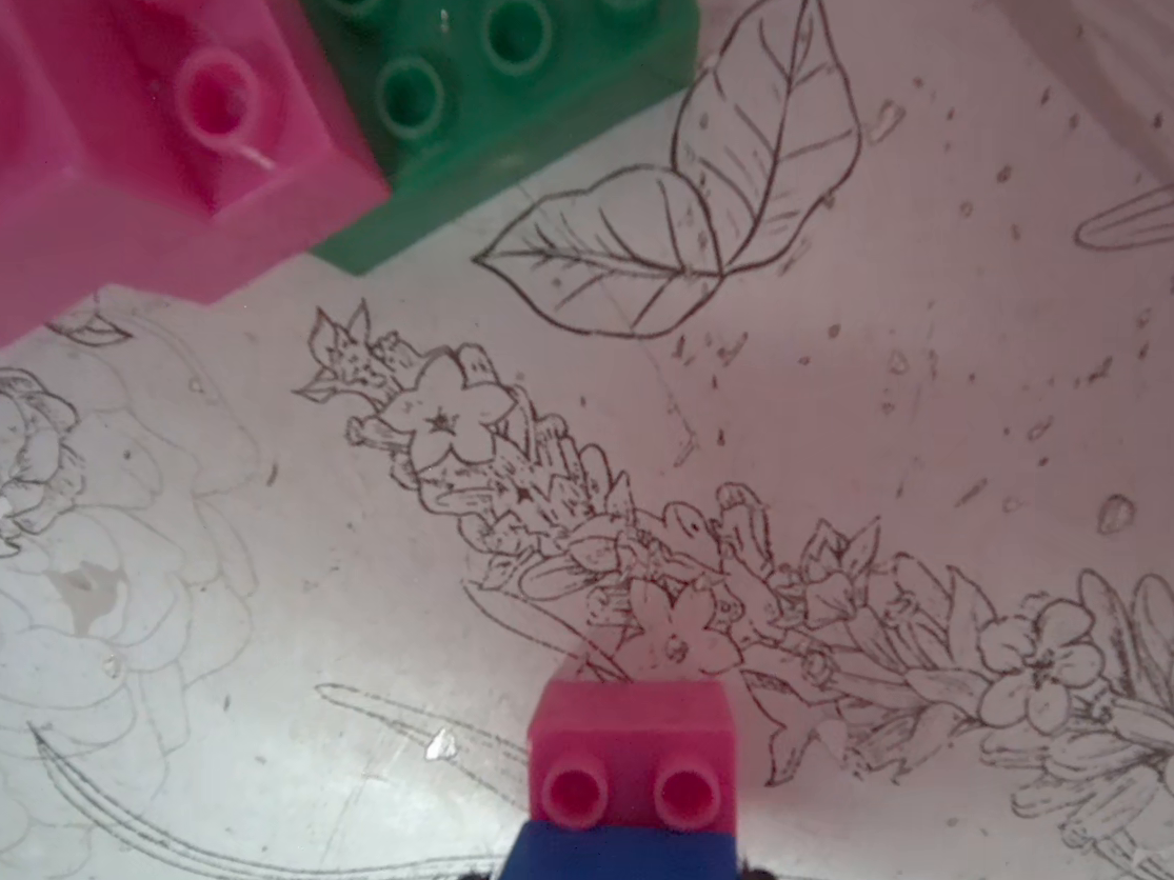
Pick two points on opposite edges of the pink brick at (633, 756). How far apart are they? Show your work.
True size: about 3.0 cm
Edges: (529, 756), (737, 756)
Apparent size = 737 - 529 = 208 px
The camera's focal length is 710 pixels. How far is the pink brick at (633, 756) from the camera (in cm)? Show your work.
Depth = focal length * true size / apparent size = 710 * 3.0 / 208 = 10.2 cm
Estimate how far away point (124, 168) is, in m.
0.071
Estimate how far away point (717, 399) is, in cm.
12.0
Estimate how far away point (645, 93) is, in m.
0.109
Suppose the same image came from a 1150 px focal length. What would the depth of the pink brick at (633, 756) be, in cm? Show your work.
Depth = focal length * true size / apparent size = 1150 * 3.0 / 208 = 16.6 cm
